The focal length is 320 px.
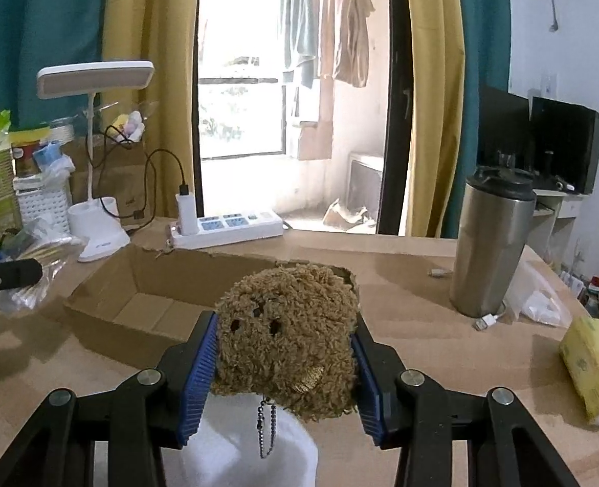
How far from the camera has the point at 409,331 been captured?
0.320 meters

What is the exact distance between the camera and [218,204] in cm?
240.9

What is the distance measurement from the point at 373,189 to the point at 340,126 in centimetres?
60.8

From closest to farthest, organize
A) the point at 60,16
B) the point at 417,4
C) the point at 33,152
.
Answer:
the point at 33,152
the point at 60,16
the point at 417,4

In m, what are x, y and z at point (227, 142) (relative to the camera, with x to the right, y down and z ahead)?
(-0.559, -0.786, 2.339)

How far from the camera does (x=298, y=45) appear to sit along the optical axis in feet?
4.554

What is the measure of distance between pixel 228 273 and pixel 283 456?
209 mm

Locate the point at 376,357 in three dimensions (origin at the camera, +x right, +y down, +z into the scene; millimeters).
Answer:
(23, 33, 87)

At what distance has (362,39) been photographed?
140.0 cm

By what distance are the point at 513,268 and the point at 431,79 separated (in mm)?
756

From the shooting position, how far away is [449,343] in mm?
297

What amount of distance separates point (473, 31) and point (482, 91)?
43.8 centimetres

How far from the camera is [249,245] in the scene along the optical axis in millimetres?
504

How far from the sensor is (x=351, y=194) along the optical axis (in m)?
2.685

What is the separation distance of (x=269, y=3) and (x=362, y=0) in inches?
23.00

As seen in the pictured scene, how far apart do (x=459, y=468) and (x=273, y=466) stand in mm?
143

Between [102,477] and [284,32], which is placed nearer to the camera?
[102,477]

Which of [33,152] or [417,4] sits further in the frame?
[417,4]

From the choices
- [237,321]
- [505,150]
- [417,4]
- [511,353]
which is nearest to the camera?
[237,321]

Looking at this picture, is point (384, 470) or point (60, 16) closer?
point (384, 470)

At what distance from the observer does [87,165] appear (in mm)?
464

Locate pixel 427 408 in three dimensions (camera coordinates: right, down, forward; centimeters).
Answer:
(3.1, 3.9, 6.3)

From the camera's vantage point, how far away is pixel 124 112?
505 millimetres
